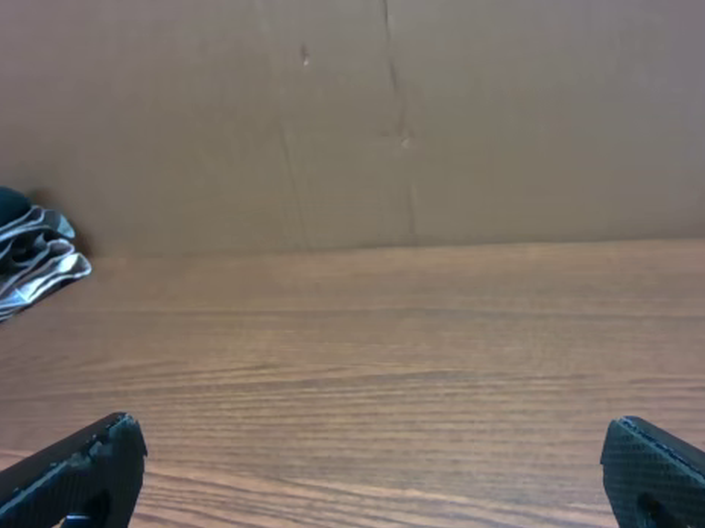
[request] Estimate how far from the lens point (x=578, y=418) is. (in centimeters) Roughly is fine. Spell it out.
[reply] thirty-three centimetres
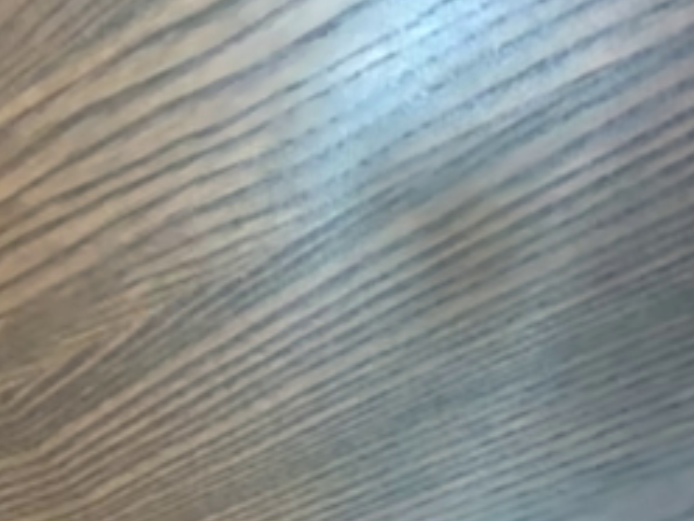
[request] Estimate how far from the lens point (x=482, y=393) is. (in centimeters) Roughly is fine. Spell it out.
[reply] twenty-three centimetres
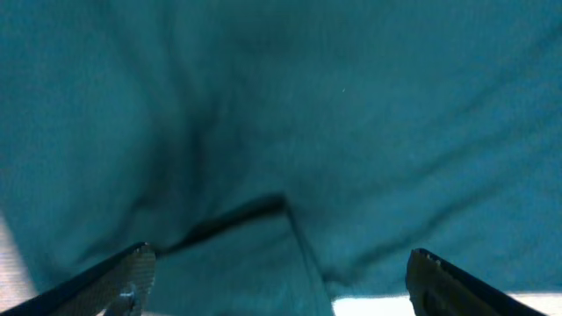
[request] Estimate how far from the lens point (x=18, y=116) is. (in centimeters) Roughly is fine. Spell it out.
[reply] seventeen centimetres
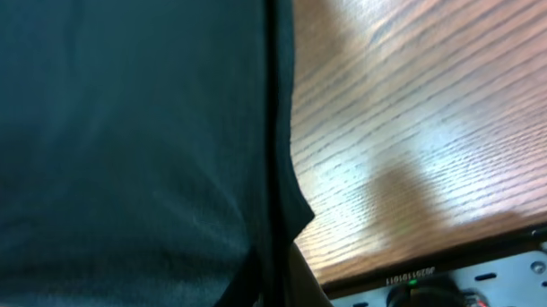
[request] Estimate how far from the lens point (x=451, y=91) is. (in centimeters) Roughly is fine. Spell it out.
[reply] twenty-one centimetres
